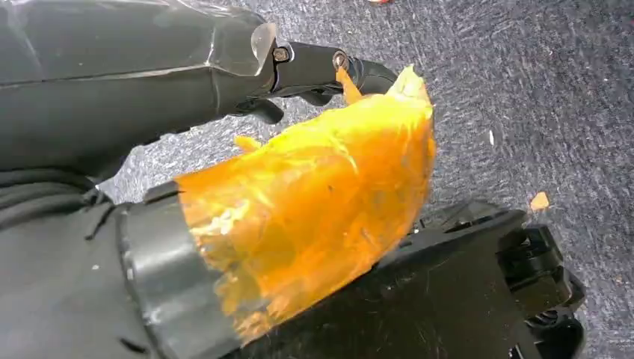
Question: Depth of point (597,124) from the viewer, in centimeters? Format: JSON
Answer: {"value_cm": 48.1}

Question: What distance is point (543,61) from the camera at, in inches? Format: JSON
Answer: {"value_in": 20.2}

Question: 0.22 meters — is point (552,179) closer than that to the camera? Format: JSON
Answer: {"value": false}

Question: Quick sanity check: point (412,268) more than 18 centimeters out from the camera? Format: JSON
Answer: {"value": false}

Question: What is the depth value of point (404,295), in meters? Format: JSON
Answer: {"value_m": 0.119}

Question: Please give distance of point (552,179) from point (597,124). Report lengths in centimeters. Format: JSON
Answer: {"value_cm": 9.9}

